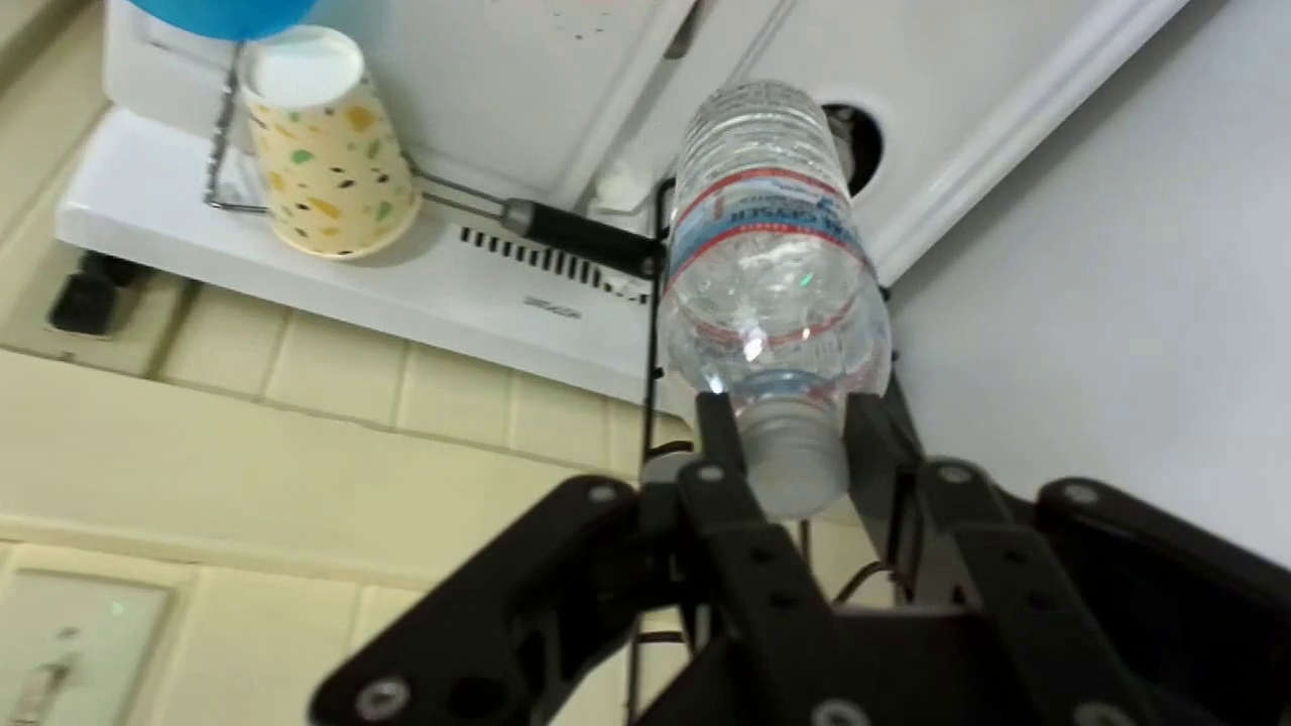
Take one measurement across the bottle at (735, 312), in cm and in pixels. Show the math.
Real span ≈ 5.9 cm
Endpoints: (660, 336), (874, 269)
Span in the image = √((874 − 660)² + (336 − 269)²) = 224 px
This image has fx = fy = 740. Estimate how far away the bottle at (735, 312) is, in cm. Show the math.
Distance from the camera = focal length × real span ÷ span in the image = 740 × 5.9 ÷ 224 = 19.5 cm
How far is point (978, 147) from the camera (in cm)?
59.8
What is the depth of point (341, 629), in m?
0.419
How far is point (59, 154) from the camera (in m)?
0.518
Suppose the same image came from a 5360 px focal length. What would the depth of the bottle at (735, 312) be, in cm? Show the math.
Distance from the camera = focal length × real span ÷ span in the image = 5360 × 5.9 ÷ 224 = 141.2 cm
